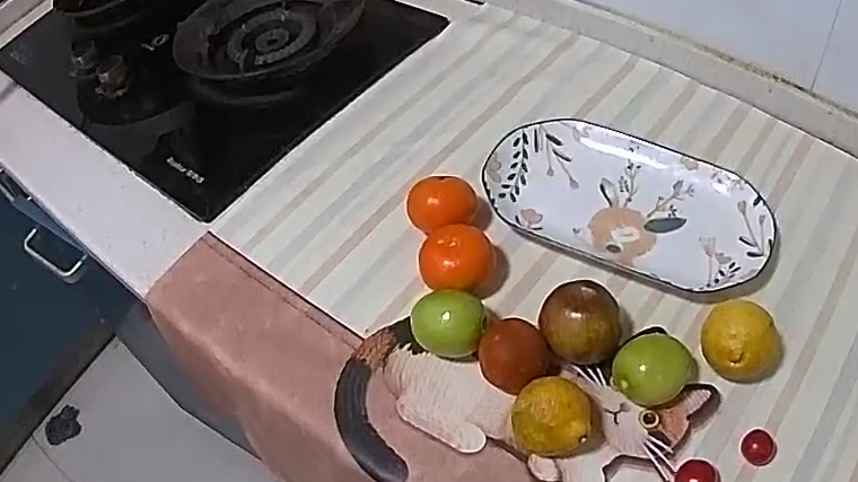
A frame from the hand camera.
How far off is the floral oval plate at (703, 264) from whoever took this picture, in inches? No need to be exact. 24 in.
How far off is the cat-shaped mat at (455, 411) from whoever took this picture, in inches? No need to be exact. 21 in.
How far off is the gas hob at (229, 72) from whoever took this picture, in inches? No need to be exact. 28 in.
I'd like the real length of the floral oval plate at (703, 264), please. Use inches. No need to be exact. 11 in.
